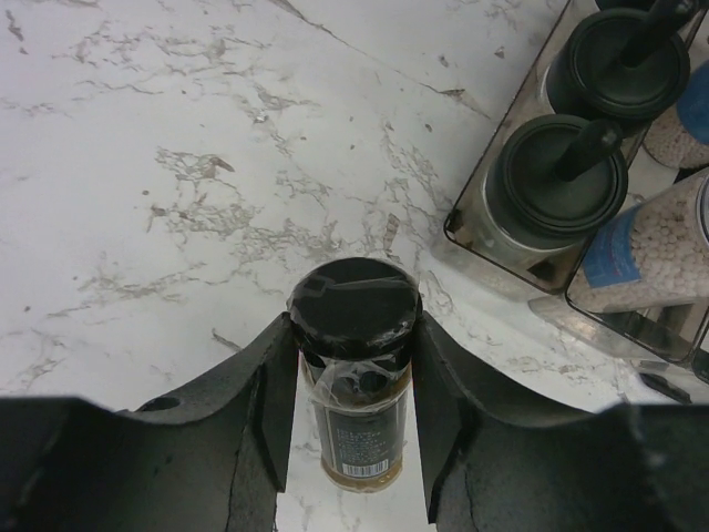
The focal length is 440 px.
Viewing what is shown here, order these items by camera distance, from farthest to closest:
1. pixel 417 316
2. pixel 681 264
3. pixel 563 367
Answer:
pixel 563 367
pixel 681 264
pixel 417 316

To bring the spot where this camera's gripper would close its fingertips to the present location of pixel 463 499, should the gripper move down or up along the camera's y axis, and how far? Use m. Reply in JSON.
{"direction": "down", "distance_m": 0.021}

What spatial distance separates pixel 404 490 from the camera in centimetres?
28.8

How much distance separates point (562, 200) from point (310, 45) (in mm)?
242

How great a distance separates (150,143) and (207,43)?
0.093 metres

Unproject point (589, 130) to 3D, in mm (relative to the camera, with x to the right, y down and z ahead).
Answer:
(91, -54, 171)

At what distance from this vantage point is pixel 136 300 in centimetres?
31.1

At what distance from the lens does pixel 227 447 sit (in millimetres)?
67

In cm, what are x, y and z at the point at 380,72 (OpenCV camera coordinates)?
(1.5, -15.2, 33.8)

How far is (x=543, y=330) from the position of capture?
0.996ft

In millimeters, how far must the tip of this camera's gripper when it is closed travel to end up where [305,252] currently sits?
173

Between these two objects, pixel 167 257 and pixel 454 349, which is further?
pixel 167 257

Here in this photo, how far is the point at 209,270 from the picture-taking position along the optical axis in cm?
31.4

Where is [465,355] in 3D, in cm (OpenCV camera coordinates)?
(2.5, 2.1, 10.2)

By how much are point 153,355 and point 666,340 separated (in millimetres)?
360

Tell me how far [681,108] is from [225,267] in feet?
1.071

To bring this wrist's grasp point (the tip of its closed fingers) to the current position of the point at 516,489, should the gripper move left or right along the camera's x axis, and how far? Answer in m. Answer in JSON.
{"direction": "right", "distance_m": 0.022}

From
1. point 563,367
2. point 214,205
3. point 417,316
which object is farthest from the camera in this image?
point 214,205

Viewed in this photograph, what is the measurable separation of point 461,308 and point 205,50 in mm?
283

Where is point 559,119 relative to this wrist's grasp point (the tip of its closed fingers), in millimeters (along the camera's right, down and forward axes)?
(98, -90, 59)

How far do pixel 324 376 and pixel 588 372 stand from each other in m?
0.238

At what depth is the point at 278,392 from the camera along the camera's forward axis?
0.343 ft

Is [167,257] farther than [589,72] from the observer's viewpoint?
Yes

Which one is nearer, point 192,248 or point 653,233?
point 653,233

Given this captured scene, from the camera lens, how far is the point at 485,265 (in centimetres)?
26.1

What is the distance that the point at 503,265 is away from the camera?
0.254 metres

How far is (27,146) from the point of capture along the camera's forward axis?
33.2 centimetres
